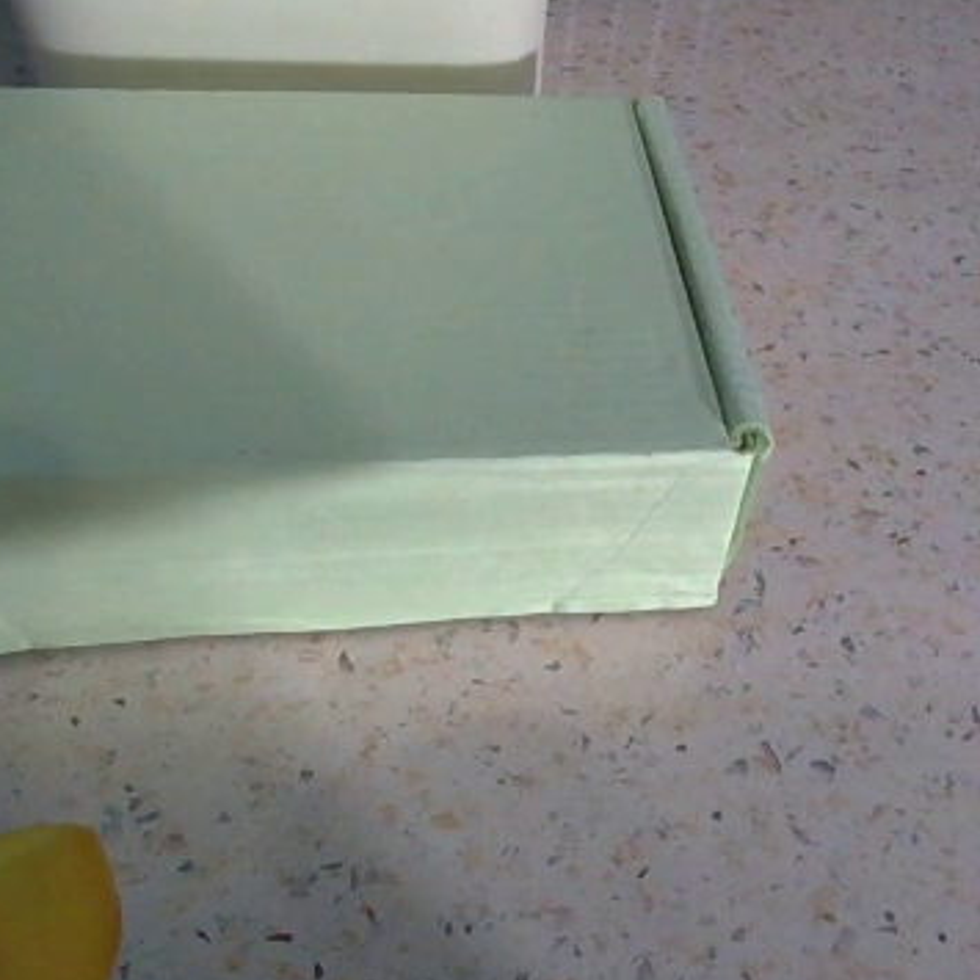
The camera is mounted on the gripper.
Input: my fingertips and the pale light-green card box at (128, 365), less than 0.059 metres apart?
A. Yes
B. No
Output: B
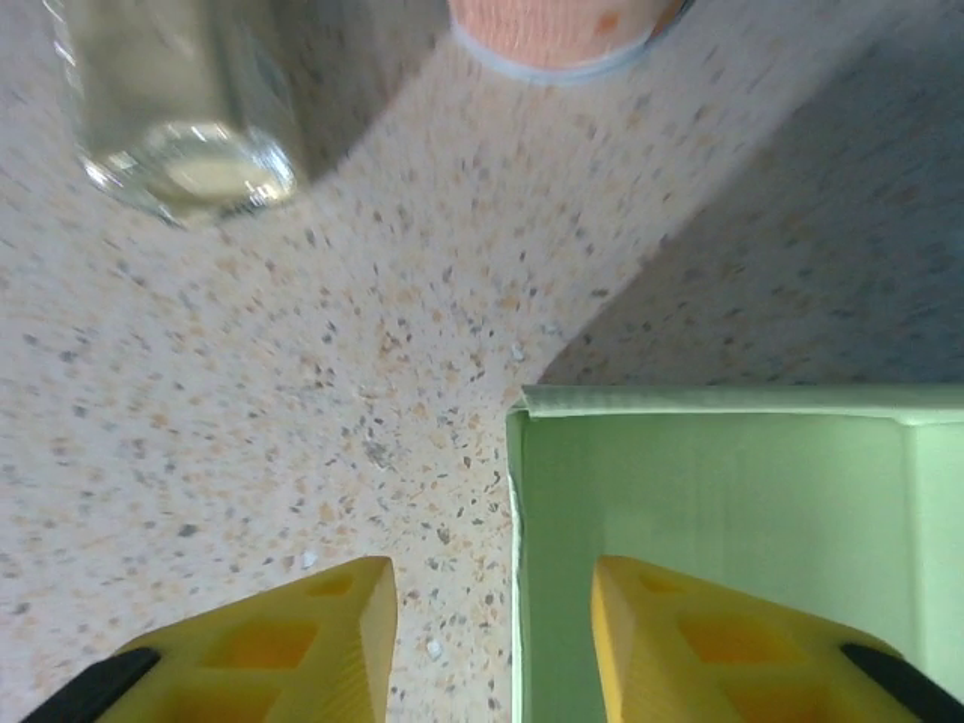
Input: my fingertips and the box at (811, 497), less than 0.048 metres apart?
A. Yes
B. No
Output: B
